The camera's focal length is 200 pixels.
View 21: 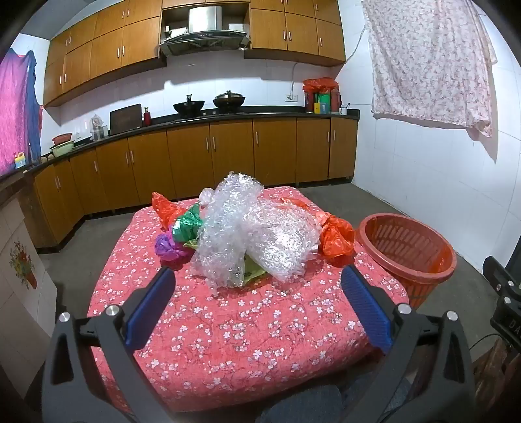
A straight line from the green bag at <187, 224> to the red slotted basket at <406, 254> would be 59 cm long.
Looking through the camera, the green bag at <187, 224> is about 33 cm away.
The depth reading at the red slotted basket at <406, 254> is 47 cm.
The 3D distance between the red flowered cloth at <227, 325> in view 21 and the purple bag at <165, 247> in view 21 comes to 17 cm.
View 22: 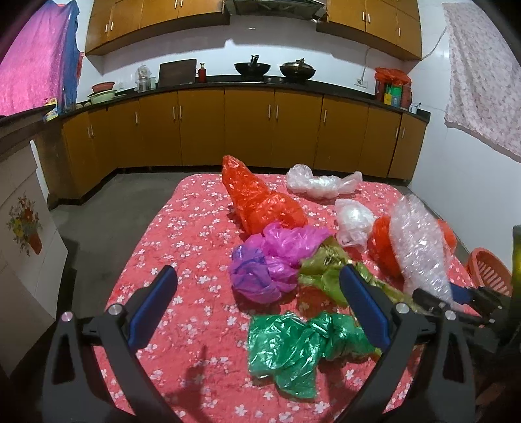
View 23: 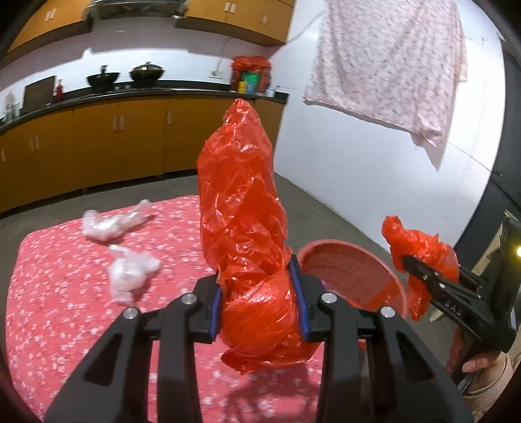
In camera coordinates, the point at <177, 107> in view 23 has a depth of 126 cm.
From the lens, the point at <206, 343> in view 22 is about 15 cm away.
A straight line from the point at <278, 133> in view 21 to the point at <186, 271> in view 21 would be 162 cm long.
